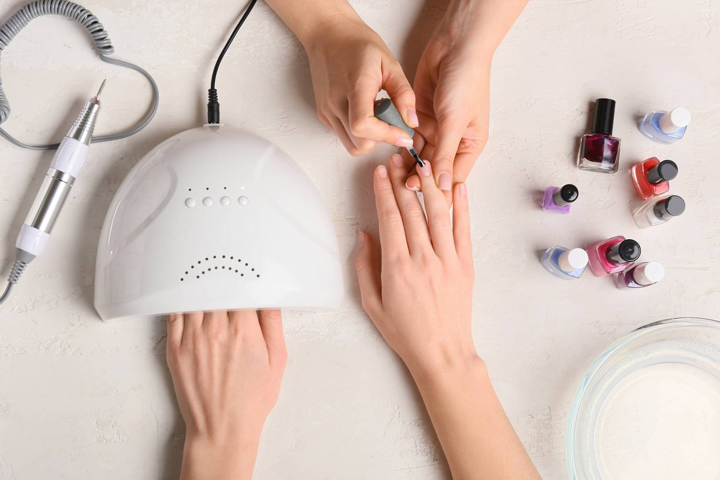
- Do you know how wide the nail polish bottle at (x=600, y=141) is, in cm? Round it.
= 3
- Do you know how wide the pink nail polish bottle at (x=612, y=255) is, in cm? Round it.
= 3
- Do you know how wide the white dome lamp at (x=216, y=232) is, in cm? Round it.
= 16
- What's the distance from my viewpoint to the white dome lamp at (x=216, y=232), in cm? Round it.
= 45
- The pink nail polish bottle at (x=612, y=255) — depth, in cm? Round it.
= 54
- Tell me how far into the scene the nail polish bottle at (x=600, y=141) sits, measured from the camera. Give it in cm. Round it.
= 56
